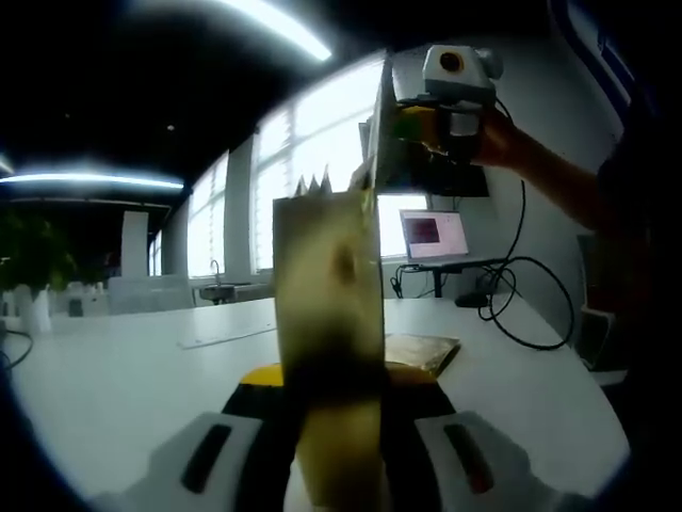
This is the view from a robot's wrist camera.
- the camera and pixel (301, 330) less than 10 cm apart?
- Yes.
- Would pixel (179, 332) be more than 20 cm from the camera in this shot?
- Yes.
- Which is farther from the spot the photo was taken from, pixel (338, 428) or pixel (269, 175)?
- Pixel (269, 175).
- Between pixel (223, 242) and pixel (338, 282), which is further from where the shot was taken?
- Pixel (223, 242).
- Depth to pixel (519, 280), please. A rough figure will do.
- 105 cm.
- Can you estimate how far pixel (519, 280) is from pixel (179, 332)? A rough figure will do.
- 159 cm.
